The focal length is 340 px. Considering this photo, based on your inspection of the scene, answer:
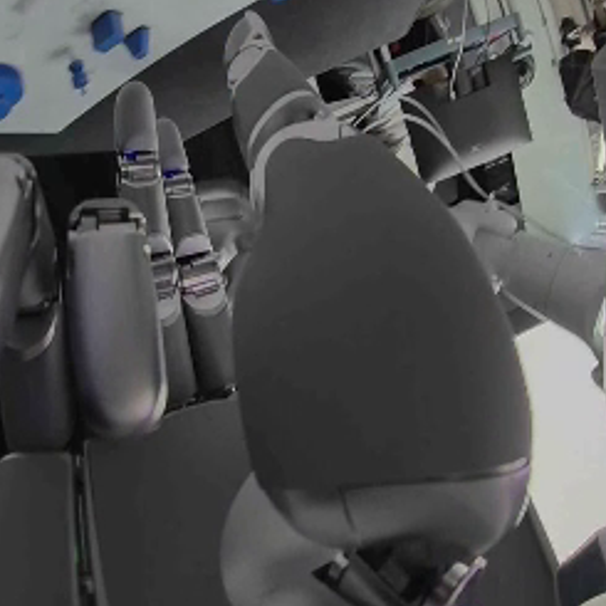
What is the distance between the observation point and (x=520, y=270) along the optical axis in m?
0.435

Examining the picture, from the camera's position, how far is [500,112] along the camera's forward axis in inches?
49.38

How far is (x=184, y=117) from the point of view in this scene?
505 millimetres

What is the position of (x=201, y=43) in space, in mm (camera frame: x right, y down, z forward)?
(-104, -217, 289)

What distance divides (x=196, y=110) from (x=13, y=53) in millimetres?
386

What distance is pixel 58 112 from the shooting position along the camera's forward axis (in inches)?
9.94

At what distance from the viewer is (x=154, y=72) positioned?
30.1cm

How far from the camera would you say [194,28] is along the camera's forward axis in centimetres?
24.7

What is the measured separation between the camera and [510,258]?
445 mm

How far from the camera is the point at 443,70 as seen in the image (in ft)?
4.359

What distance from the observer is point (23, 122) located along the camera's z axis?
0.228 meters

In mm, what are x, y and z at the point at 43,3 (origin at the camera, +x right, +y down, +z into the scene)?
(-154, -135, 119)

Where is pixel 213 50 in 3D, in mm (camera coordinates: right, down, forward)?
(-99, -229, 319)
